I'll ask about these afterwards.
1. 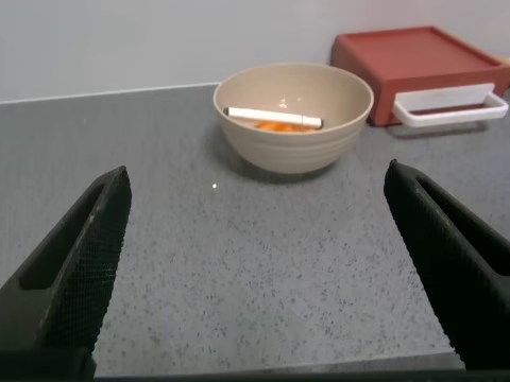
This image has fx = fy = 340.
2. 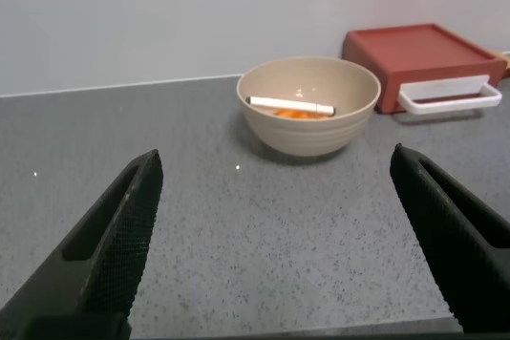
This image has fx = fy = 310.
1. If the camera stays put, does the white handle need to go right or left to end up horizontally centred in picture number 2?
left
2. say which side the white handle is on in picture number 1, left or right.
right
